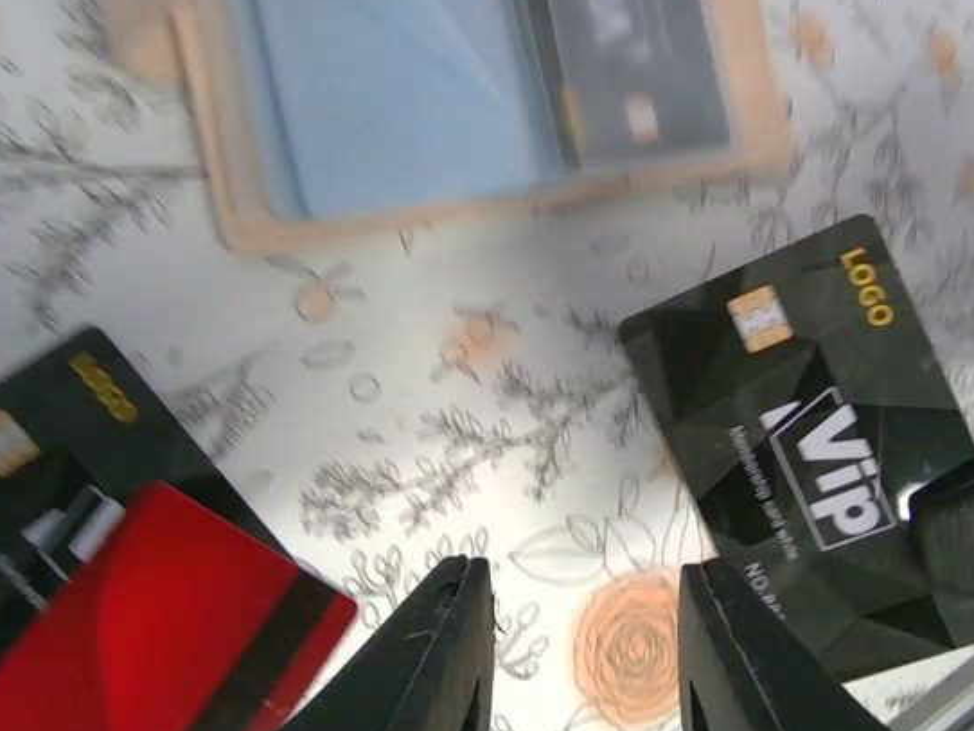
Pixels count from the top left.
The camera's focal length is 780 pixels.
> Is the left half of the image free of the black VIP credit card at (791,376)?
yes
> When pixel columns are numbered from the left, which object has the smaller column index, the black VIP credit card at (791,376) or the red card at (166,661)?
the red card
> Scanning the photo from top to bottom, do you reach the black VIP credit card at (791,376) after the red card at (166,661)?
no
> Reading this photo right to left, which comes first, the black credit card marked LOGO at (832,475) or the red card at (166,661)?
the black credit card marked LOGO
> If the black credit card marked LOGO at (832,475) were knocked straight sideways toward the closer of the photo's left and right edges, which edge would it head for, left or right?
right
